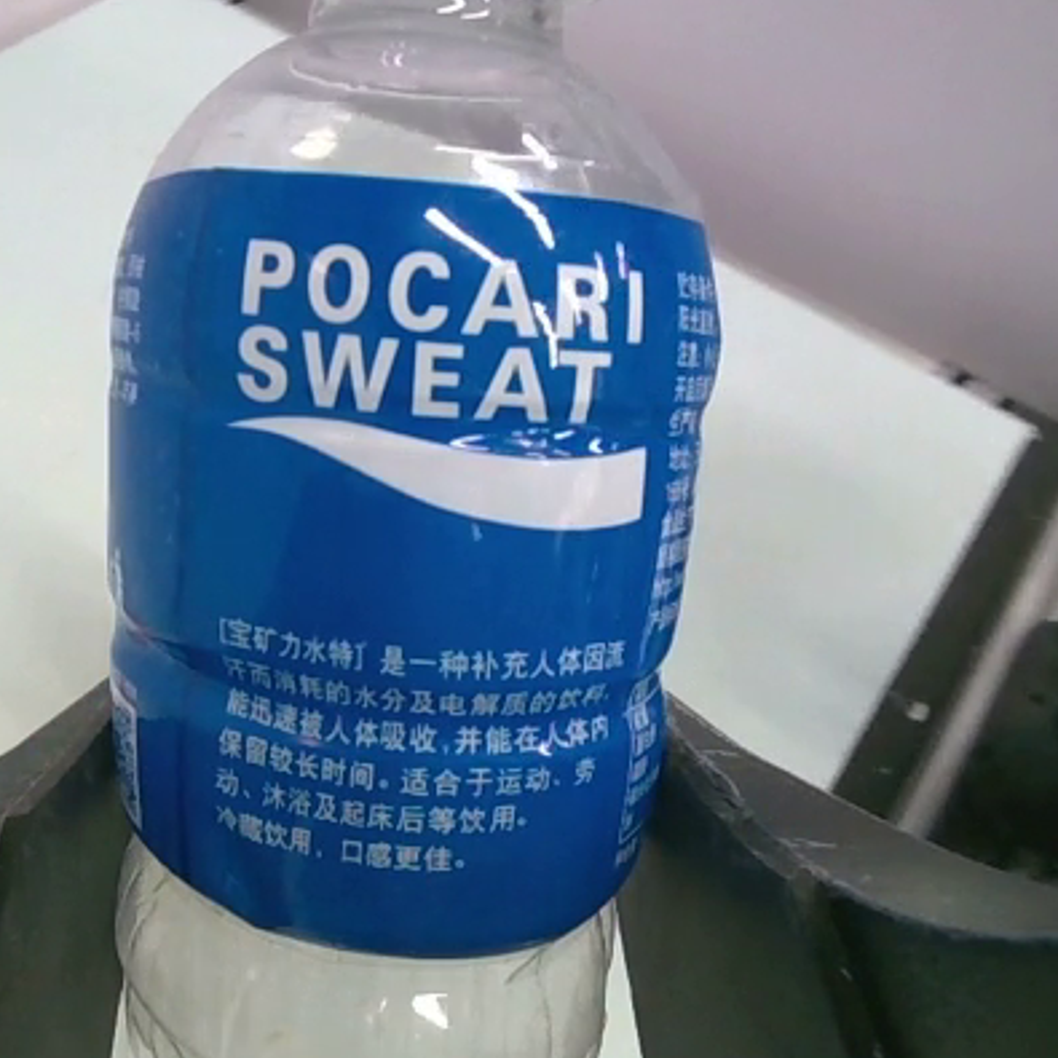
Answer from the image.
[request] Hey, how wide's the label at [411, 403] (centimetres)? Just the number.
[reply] 6
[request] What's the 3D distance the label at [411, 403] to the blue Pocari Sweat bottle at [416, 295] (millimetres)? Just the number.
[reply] 8
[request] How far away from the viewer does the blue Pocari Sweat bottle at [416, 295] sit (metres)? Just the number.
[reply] 0.08
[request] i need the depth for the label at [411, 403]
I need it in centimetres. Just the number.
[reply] 9
